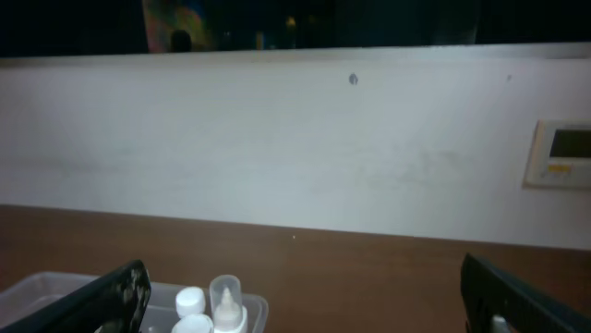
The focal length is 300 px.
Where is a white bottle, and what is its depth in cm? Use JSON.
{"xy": [231, 314], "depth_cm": 29.6}
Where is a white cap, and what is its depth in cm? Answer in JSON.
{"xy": [189, 296], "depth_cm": 32.4}
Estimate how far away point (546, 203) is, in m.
0.60
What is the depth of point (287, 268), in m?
0.56
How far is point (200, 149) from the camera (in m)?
0.70
